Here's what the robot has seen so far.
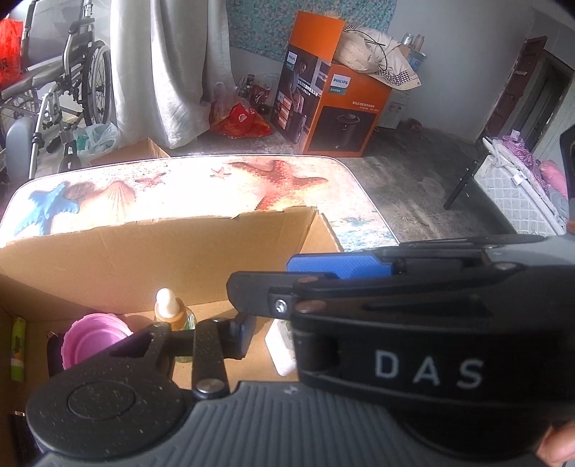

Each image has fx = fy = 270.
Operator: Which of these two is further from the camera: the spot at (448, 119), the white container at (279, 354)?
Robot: The spot at (448, 119)
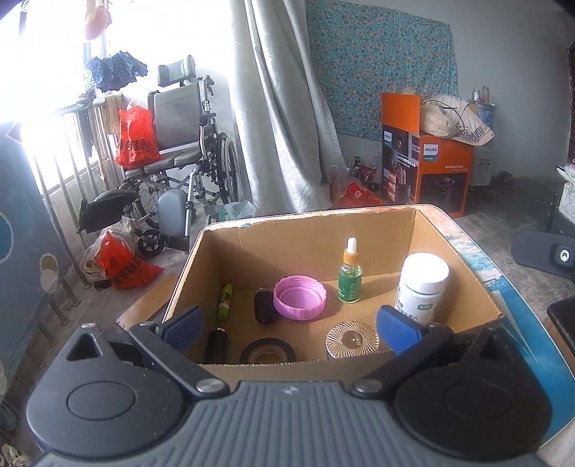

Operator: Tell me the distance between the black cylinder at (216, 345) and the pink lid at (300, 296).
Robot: 143 millimetres
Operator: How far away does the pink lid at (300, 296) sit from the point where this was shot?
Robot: 394 millimetres
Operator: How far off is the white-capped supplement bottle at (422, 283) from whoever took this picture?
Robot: 249 millimetres
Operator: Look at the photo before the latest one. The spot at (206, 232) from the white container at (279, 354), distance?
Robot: 118 millimetres
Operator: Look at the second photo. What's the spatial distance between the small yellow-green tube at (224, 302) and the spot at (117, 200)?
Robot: 854 millimetres
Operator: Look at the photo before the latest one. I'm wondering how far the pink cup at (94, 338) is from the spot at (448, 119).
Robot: 3399 millimetres
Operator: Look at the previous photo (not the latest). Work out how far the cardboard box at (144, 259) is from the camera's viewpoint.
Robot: 173 millimetres
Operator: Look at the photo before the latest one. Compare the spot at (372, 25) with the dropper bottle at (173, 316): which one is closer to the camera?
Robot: The dropper bottle at (173, 316)
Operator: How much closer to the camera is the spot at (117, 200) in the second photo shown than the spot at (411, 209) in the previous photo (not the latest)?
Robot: 416 millimetres
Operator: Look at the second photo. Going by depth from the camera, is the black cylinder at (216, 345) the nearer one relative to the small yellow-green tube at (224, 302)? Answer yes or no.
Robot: Yes
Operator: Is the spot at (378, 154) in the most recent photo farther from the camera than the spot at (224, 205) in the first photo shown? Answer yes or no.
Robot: Yes
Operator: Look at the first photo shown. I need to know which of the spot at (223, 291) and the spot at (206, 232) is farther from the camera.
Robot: The spot at (223, 291)
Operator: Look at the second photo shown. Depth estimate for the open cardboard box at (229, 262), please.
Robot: 401 millimetres
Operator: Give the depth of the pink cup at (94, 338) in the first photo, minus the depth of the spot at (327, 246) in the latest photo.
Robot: -212 millimetres
